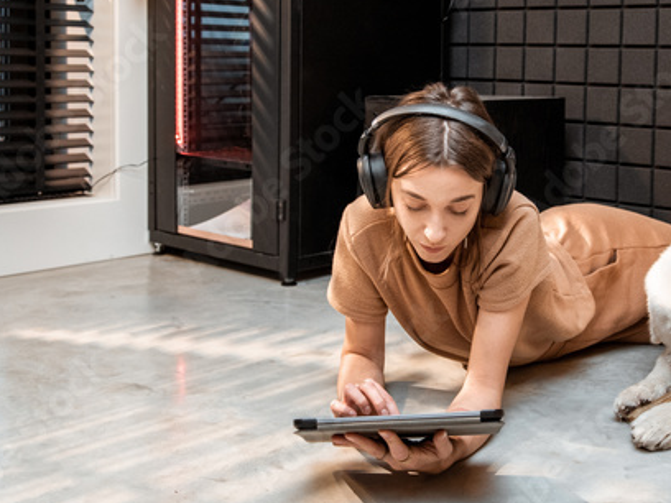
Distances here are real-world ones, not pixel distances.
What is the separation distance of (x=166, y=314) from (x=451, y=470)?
54.1 inches

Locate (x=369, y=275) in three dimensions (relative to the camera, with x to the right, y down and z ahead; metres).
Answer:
(0.07, 0.04, 1.96)

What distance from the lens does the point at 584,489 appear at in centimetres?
173

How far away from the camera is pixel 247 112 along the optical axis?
3.53 m

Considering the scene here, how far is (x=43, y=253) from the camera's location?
3646 millimetres

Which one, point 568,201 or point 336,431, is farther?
point 568,201

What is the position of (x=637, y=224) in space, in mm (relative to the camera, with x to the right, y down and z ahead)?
(773, -69, 2541)

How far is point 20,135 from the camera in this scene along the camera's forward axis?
3647 mm

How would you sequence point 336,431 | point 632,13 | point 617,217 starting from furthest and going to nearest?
point 632,13 > point 617,217 > point 336,431

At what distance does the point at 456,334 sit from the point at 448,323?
45 millimetres

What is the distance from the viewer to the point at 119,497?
1760 mm

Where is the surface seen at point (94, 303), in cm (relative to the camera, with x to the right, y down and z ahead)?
(-71, 15, 314)

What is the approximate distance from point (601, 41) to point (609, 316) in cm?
126

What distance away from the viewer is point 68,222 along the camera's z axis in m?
3.70

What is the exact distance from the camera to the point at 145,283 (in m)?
3.41

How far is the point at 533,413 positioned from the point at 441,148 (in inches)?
28.7

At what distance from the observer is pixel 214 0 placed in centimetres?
356

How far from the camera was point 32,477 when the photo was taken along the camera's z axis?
186 centimetres

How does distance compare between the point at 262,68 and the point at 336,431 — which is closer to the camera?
the point at 336,431

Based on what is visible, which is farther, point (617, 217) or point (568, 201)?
point (568, 201)

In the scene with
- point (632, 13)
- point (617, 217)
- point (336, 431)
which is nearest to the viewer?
point (336, 431)

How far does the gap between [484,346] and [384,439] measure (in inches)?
12.5

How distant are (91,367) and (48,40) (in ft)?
5.29
